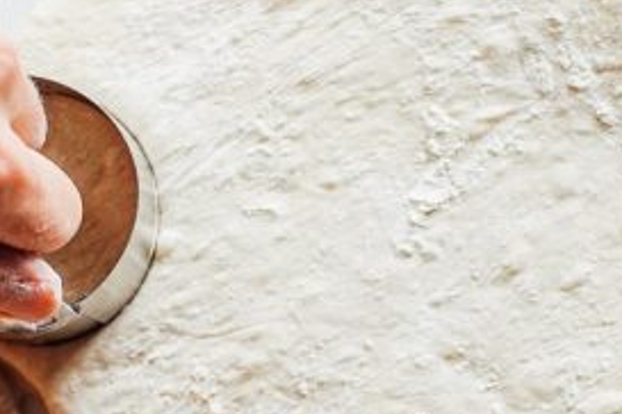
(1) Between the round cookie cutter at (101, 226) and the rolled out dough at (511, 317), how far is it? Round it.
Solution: 5 inches
